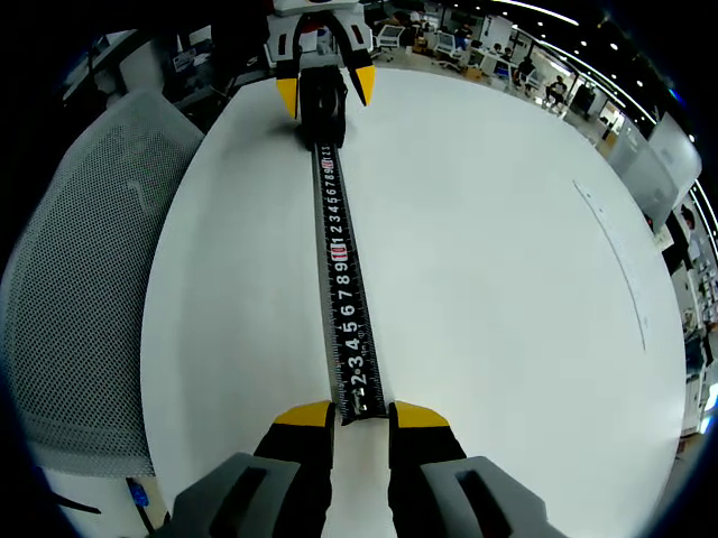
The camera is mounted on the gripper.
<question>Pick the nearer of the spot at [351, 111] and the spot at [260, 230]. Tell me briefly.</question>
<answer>The spot at [260, 230] is closest.</answer>
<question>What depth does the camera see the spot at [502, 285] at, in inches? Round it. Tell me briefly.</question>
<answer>6 inches or so.</answer>
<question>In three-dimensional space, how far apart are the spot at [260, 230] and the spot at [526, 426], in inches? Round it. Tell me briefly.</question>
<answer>Around 10 inches.</answer>
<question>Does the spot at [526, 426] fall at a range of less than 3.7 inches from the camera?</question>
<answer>No</answer>
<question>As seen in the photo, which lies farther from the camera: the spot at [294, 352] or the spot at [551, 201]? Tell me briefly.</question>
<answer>The spot at [551, 201], by depth.</answer>
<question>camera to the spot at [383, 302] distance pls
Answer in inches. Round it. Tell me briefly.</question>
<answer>Approximately 6 inches.</answer>
